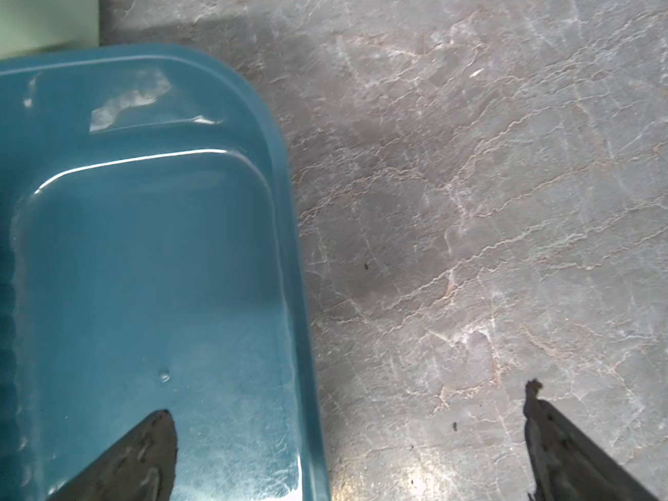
| the teal tub at (127, 265) lateral side relative to the gripper | Left. |
| forward distance from fingertips along the gripper's axis to the teal tub at (127, 265) | 9.5 cm. |
